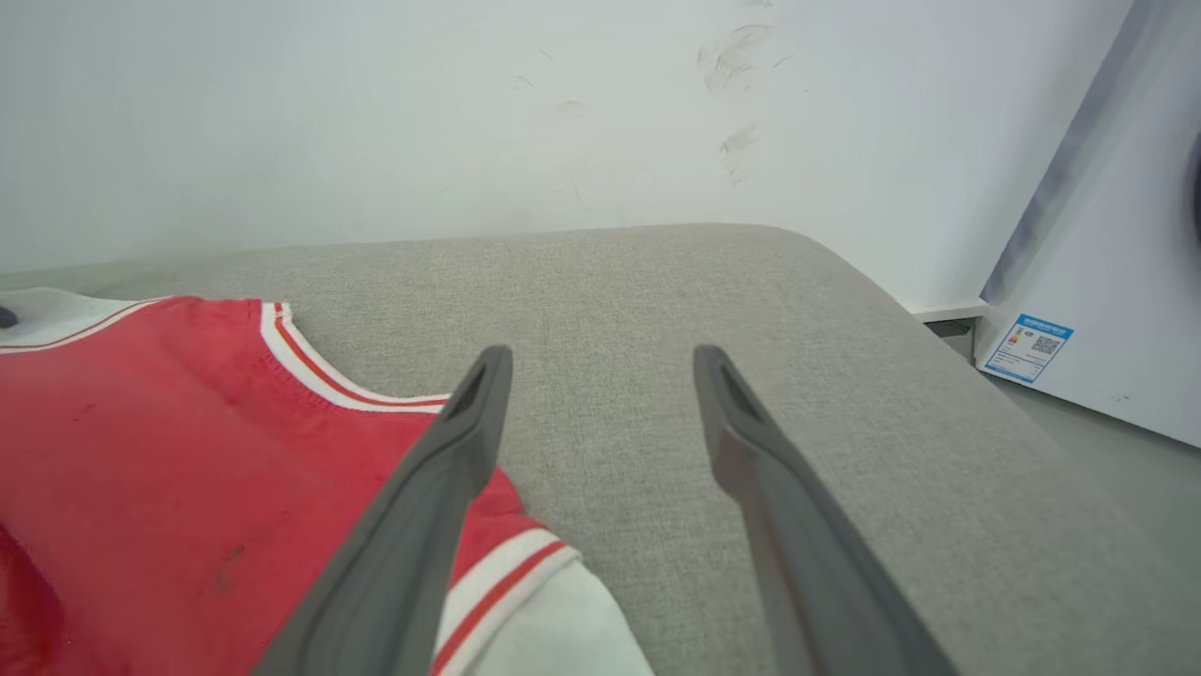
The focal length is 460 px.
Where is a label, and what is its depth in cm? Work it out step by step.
Pixel: (1027, 347)
Opposite edges: (1007, 378), (1048, 321)
Apparent size = sqrt((1048 - 1007)^2 + (378 - 321)^2) = 70 px
Real size ≈ 10.8 cm
Distance = focal length * real size / apparent size = 460 * 10.8 / 70 = 71.0 cm
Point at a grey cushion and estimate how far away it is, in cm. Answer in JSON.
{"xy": [703, 310], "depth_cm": 29.5}
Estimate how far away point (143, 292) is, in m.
0.304
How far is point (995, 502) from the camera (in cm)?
18.8
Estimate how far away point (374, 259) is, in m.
0.354
